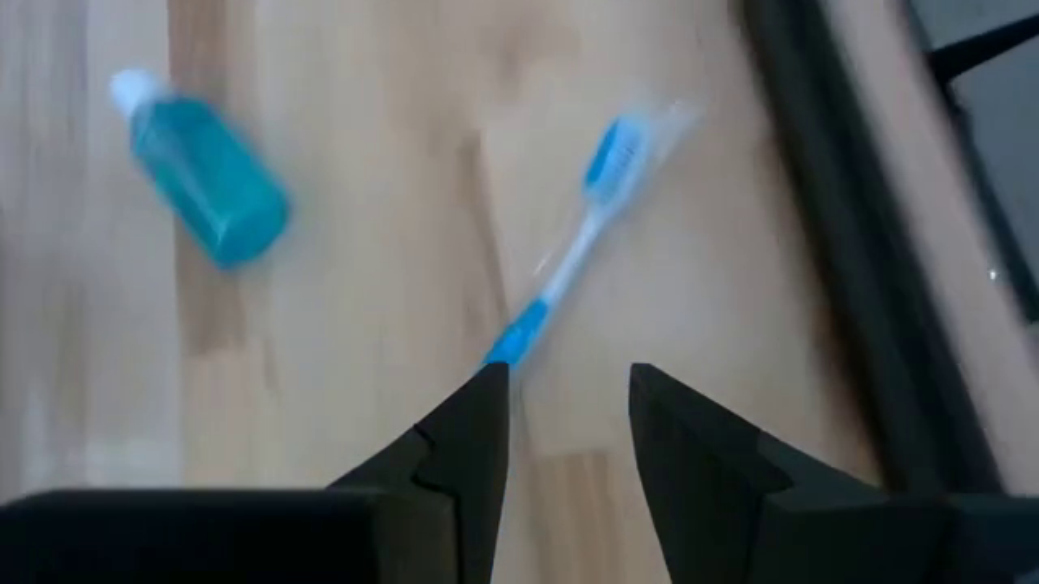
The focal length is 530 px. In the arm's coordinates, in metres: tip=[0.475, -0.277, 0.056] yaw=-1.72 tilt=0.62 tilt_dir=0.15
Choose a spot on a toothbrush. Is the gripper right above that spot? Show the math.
Toothbrush: pixel (567, 258)
Where the gripper would land: (591, 395)
Offset right in the image ≈ -0.007 m
Offset up in the image ≈ 0.045 m
Image right, in the arm's axes = (cos(yaw), sin(yaw)) = (cos(-1.72), sin(-1.72)) = (-0.149, -0.989)
Image up, in the arm's axes = (-sin(yaw), cos(yaw)) = (0.989, -0.149)
Move = offset right × image right + offset up × image up = -0.007 × (-0.149, -0.989) + 0.045 × (0.989, -0.149) = (0.046, 0.000) m
Goal = tip + move = (0.475, -0.277) + (0.046, 0.000) = (0.521, -0.277) m
Distance to move = √(0.046² + 0.000²) = 0.046 m
Lined up (within 0.02 m)? 0.046 ≥ 0.02, so no
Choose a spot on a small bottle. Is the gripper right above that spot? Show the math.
Small bottle: pixel (205, 171)
Where the gripper would land: (591, 395)
Offset right in the image ≈ -0.139 m
Offset up in the image ≈ 0.082 m
Image right, in the arm's axes = (cos(yaw), sin(yaw)) = (cos(-1.72), sin(-1.72)) = (-0.149, -0.989)
Image up, in the arm's axes = (-sin(yaw), cos(yaw)) = (0.989, -0.149)
Move = offset right × image right + offset up × image up = -0.139 × (-0.149, -0.989) + 0.082 × (0.989, -0.149) = (0.102, 0.125) m
Goal = tip + move = (0.475, -0.277) + (0.102, 0.125) = (0.577, -0.152) m
Distance to move = √(0.102² + 0.125²) = 0.161 m
Lined up (within 0.02 m)? 0.161 ≥ 0.02, so no
